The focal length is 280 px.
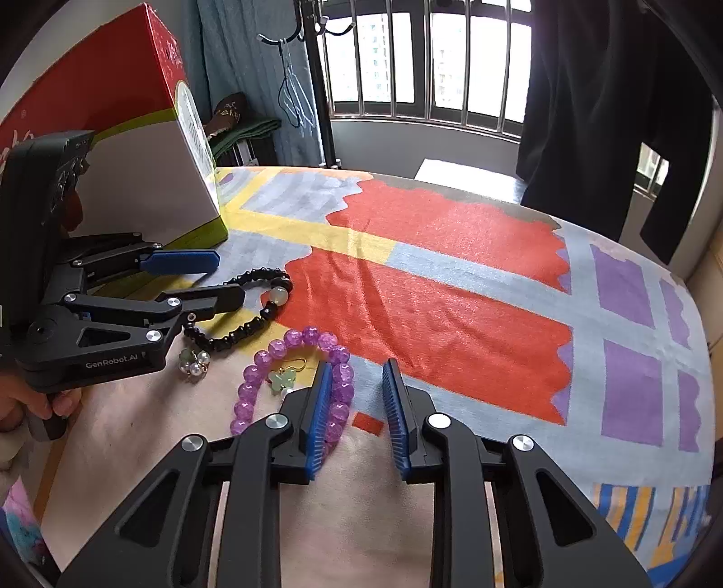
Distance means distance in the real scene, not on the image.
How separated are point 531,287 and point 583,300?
43 millimetres

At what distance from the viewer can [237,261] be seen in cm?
19.3

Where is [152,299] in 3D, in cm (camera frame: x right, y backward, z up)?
(-16.4, -18.1, 0.4)

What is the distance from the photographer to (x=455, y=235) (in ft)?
0.60

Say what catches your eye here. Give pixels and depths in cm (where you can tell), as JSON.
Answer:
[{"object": "green earring", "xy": [283, 379], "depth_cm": 13.1}, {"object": "black bracelet", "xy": [253, 312]}, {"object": "pearl earring", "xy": [193, 362], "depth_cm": 13.7}]

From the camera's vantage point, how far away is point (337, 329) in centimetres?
14.7

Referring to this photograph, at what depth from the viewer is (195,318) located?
5.34 inches

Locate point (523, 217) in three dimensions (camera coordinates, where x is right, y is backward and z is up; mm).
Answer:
(138, -190, 70)

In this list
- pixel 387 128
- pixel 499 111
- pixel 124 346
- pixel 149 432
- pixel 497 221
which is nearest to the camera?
pixel 124 346

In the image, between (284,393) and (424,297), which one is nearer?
(284,393)

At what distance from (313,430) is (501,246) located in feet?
0.55

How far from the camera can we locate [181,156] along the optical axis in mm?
144

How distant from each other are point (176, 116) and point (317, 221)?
13.6cm

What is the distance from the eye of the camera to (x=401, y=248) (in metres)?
0.18

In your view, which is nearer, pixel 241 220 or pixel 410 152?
pixel 241 220

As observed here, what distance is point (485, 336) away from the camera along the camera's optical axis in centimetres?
13.5

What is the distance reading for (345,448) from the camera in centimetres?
10.9

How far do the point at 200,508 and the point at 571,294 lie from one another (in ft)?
0.69
